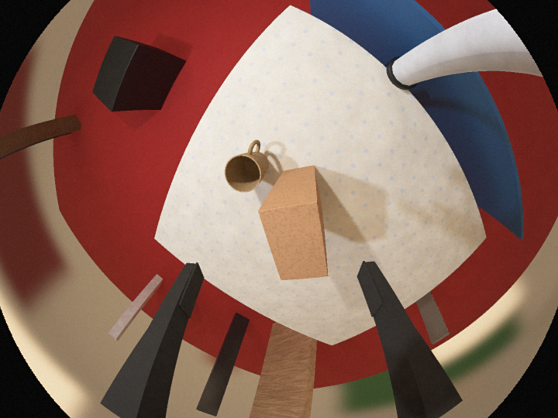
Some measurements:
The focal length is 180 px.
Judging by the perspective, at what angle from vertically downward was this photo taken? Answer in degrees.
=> 26
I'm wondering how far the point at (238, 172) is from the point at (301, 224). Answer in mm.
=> 261
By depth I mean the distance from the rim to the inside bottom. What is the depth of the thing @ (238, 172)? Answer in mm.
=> 106
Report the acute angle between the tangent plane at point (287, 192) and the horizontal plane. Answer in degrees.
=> 90
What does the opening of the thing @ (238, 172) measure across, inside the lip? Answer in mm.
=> 78
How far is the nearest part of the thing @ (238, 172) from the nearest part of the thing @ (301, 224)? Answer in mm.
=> 33
